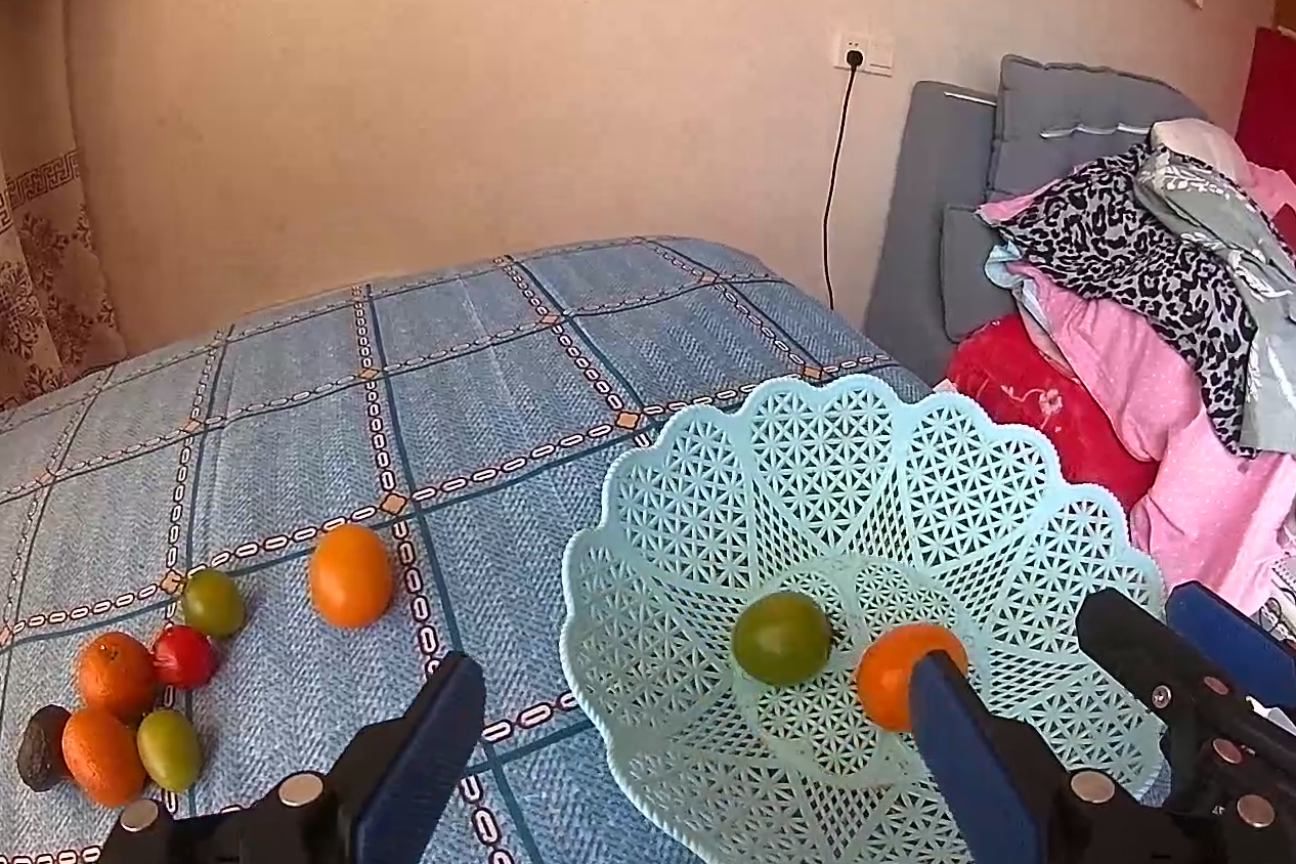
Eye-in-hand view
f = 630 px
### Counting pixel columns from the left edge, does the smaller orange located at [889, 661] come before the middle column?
no

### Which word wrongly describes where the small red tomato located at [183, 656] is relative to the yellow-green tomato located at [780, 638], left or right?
right

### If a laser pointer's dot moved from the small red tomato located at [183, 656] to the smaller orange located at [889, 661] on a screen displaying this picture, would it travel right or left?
right

